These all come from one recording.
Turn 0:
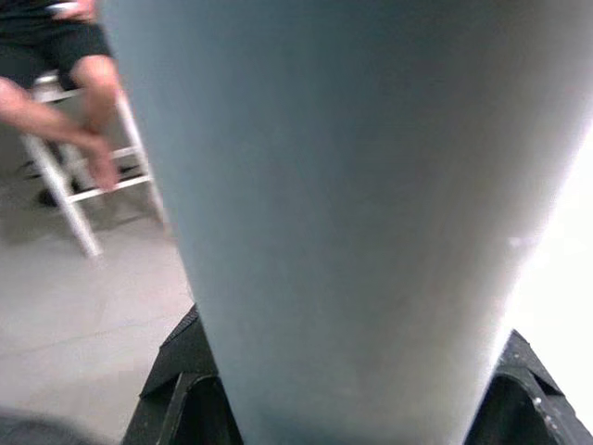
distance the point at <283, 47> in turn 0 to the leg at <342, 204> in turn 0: 1.7 centimetres
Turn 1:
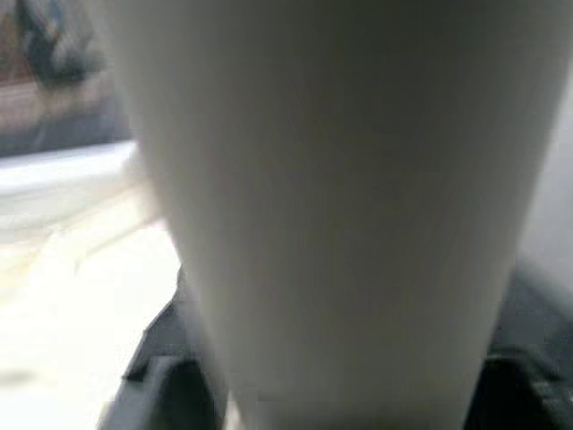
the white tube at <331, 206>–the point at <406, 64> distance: 1.7 centimetres
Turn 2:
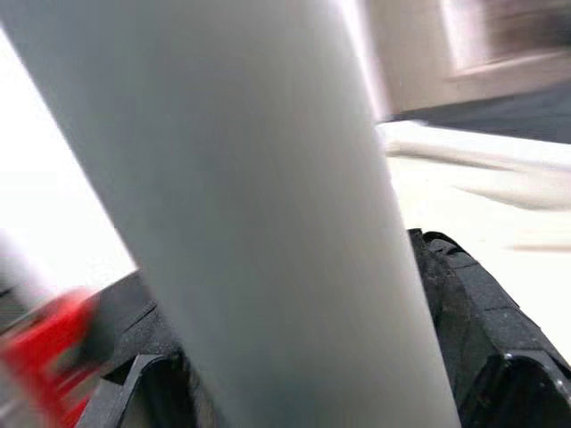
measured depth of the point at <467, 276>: 6.9 centimetres
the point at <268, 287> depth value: 5.6 centimetres
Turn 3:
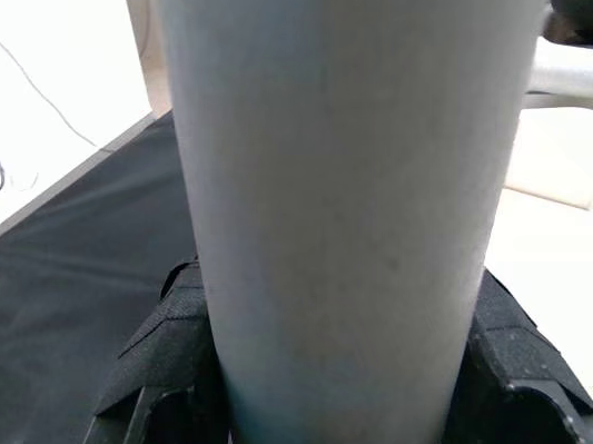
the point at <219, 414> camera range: 6.8 centimetres
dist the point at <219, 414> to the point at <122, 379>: 1.6 centimetres
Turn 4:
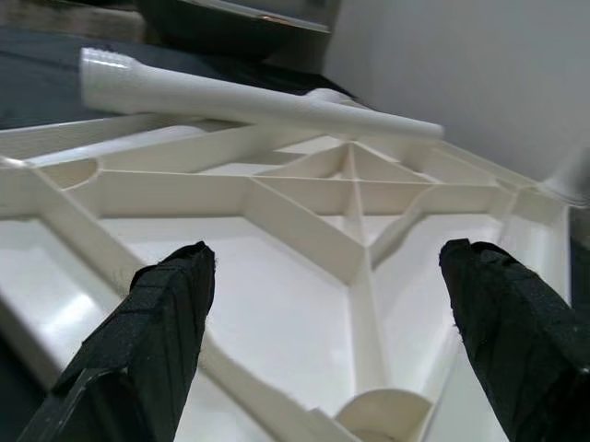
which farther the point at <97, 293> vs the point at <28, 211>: the point at <28, 211>
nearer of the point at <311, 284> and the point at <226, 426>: the point at <226, 426>
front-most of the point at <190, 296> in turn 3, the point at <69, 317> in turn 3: the point at <190, 296> in turn 3
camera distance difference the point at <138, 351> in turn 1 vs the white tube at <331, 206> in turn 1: 2.3 centimetres
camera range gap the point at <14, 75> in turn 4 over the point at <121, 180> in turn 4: 14.1 centimetres
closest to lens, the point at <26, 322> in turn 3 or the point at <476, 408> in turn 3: the point at <476, 408> in turn 3
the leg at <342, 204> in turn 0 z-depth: 4.2 centimetres
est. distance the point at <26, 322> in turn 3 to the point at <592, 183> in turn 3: 30.6 centimetres
